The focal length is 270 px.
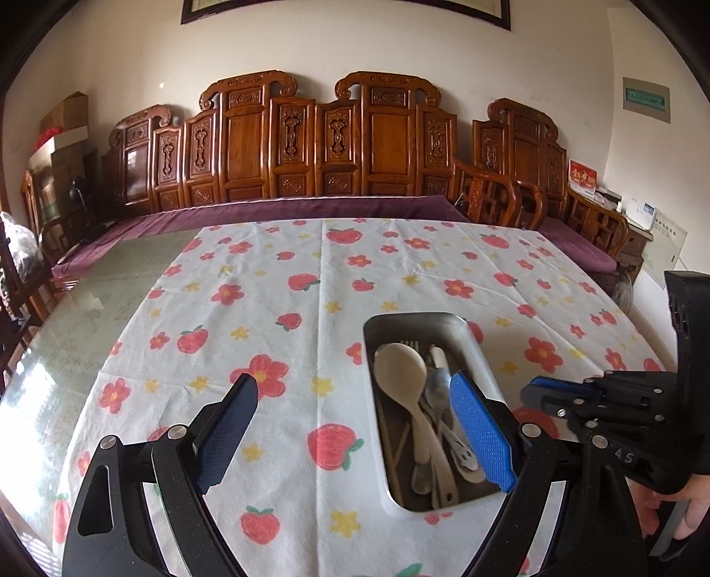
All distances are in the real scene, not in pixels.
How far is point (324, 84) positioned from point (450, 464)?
1471 millimetres

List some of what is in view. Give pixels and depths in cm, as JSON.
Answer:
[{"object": "tablecloth", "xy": [275, 311], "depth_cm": 38.3}]

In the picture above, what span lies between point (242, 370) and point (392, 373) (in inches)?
6.84

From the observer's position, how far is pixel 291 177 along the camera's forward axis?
3.878ft

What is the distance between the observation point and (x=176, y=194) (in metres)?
1.144

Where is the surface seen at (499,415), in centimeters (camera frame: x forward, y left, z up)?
(8.1, -5.2, -4.0)

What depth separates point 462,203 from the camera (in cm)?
111.9

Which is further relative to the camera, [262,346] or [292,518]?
[262,346]

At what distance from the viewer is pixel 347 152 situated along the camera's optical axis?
3.770 ft

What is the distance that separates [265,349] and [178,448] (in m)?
0.272

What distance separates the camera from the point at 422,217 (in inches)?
39.56

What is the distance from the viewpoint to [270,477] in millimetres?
200

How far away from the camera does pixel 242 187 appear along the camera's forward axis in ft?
3.870

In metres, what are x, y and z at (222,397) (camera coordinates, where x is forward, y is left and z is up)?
(0.265, 0.147, -0.105)

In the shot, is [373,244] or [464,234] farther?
[464,234]

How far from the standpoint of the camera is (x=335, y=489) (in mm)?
197

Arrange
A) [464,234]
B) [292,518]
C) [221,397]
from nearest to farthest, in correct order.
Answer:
[292,518] < [221,397] < [464,234]

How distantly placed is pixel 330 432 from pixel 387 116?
1327 mm
